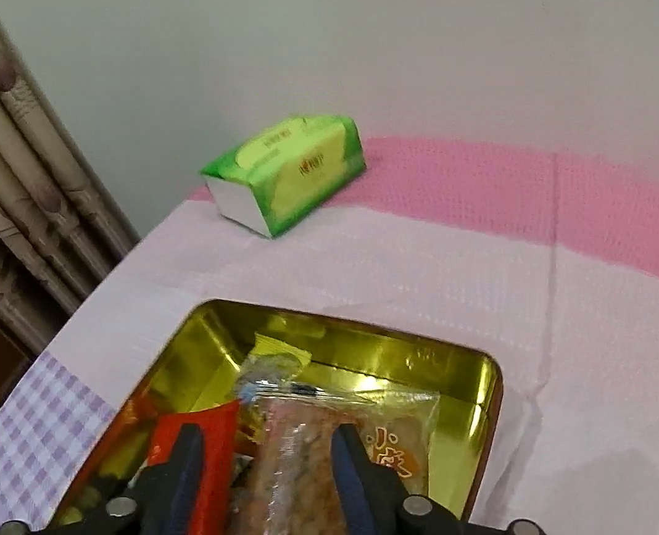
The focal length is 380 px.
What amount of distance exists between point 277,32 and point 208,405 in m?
0.400

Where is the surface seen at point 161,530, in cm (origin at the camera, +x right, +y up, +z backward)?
(-3.3, -5.3, -5.9)

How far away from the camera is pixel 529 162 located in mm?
335

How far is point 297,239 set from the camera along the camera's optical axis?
1.070 ft

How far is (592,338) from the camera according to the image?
7.47 inches

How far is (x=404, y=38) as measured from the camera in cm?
33.2

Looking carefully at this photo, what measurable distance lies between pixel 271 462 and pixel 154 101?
1.989 ft

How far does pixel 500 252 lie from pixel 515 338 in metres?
0.077

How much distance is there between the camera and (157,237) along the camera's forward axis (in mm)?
405

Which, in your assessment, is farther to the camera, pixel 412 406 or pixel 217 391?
pixel 217 391

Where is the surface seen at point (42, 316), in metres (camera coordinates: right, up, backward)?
(-0.702, -0.095, -0.744)

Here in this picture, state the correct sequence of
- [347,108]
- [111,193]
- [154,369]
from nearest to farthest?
[154,369] → [347,108] → [111,193]

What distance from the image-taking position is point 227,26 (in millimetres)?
397

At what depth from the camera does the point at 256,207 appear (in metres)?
0.318

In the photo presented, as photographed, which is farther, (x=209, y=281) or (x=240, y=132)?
(x=240, y=132)

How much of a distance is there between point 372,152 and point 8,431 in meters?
0.476

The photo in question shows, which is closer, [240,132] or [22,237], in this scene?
[240,132]

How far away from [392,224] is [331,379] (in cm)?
15.0

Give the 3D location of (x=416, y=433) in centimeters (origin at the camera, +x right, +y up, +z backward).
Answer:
(4.3, -7.5, -16.4)

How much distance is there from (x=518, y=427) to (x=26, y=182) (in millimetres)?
968

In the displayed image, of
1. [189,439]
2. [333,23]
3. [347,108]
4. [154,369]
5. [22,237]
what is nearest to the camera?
[189,439]

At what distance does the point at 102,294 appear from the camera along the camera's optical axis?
352mm

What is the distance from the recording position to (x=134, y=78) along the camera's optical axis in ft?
1.716
